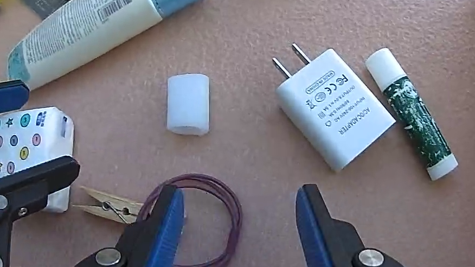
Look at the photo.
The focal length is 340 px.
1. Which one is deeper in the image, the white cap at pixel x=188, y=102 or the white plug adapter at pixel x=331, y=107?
white cap
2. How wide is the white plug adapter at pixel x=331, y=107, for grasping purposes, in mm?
46
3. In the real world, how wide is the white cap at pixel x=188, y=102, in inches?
0.8
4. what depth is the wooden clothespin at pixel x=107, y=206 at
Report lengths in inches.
6.4
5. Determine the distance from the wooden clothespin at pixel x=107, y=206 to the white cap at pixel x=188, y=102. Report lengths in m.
0.071
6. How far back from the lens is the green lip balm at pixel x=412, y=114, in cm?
14.5
